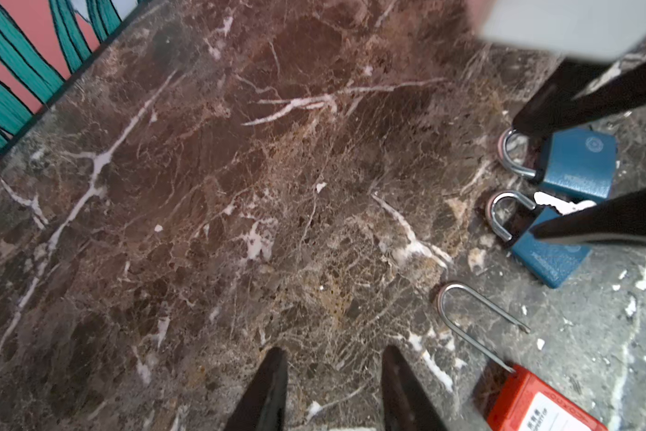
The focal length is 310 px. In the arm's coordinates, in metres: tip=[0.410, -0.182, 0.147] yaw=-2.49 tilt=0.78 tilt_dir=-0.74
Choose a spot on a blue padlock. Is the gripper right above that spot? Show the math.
Blue padlock: pixel (552, 260)
Going straight down, the gripper lands at: (359, 321)
Gap right in the image ≈ 0.124 m
Gap up in the image ≈ 0.036 m
Image right, in the arm's axes = (cos(yaw), sin(yaw)) = (cos(-2.49), sin(-2.49)) = (-0.795, -0.606)
Image up, in the arm's axes = (-sin(yaw), cos(yaw)) = (0.606, -0.795)
Move = gap right × image right + gap up × image up = 0.124 × (-0.795, -0.606) + 0.036 × (0.606, -0.795) = (-0.077, -0.104) m
Target = tip + move = (0.410, -0.182) + (-0.077, -0.104) = (0.333, -0.286) m
Length of the move = √((-0.077)² + (-0.104)²) = 0.129 m
Lined up (within 0.02 m)? 0.129 ≥ 0.02, so no
